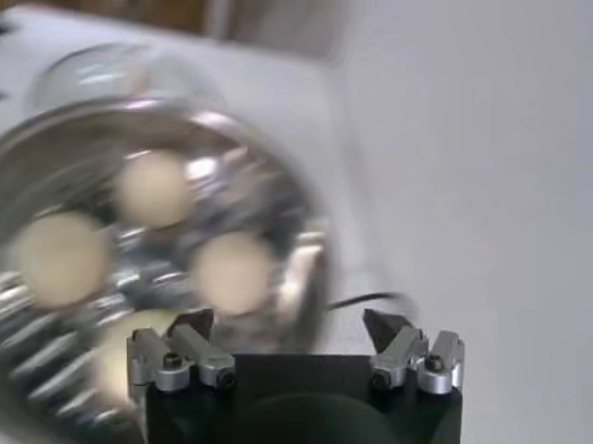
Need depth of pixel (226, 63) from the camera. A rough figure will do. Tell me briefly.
Maybe 73cm.

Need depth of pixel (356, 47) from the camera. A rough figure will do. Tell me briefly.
Maybe 76cm.

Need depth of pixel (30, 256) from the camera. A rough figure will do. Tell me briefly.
Maybe 31cm.

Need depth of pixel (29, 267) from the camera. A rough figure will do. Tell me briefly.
Maybe 31cm.

